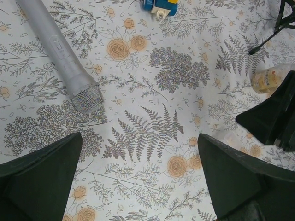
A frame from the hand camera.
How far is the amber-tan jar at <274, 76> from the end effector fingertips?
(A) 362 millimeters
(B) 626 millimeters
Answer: (A) 362 millimeters
